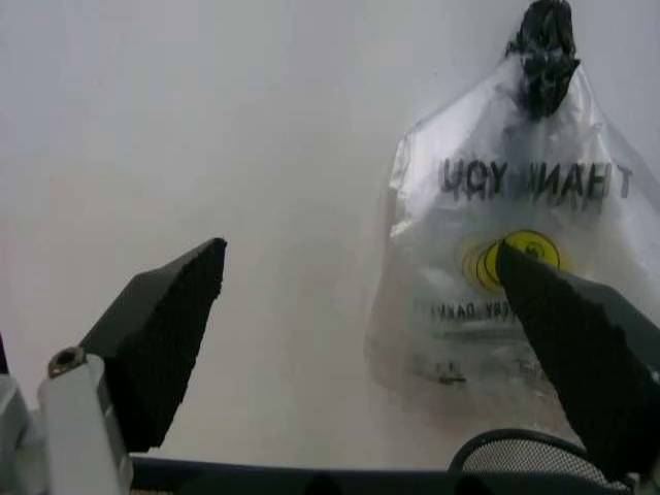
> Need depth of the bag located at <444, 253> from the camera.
Roughly 444 mm.
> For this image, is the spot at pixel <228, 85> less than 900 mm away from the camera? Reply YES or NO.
YES
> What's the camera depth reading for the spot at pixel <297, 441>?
Somewhere near 556 mm.
